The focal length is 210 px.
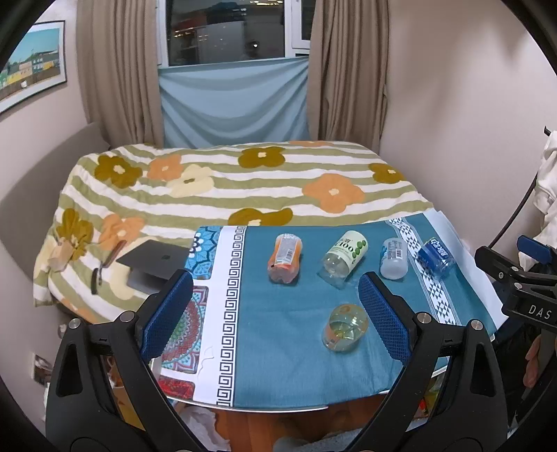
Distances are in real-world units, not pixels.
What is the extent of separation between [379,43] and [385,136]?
72.3 centimetres

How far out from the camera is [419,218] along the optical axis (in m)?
0.553

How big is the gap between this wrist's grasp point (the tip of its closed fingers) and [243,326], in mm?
276

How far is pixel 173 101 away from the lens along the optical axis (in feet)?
4.227

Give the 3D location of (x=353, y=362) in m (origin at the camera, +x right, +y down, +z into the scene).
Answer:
(0.128, 0.250, 0.281)

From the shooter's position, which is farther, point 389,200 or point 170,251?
point 389,200

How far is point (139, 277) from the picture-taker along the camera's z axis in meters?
0.608

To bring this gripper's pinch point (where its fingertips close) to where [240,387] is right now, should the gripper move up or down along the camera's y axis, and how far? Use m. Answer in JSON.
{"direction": "down", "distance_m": 0.240}

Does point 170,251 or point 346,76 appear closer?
point 170,251

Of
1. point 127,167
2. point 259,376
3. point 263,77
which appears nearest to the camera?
point 259,376

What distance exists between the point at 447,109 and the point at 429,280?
932 millimetres

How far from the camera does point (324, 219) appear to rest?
2.722 feet

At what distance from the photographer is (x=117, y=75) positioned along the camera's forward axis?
0.898 m

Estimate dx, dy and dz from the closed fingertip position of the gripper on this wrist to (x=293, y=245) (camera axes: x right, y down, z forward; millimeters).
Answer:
(32, 27, 290)

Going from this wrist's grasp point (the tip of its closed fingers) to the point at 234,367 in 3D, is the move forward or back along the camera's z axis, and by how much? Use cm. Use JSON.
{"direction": "forward", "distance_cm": 15.1}

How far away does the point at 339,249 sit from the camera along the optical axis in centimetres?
39.8

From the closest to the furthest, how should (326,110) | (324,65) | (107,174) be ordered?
1. (107,174)
2. (324,65)
3. (326,110)

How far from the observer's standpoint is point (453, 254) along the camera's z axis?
41.6 cm

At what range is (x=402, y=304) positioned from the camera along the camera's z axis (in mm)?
76

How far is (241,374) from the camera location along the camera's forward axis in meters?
0.273

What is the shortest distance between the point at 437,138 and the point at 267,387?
4.172 feet

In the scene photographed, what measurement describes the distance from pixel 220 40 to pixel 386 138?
139.2 centimetres

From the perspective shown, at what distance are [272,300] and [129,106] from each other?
4.967 ft

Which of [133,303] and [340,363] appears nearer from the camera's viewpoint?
[340,363]

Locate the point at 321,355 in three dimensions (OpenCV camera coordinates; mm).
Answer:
(75, 237, 297)

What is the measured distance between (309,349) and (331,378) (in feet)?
0.218

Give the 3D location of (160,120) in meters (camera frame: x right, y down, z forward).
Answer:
(-0.863, -0.693, 1.311)
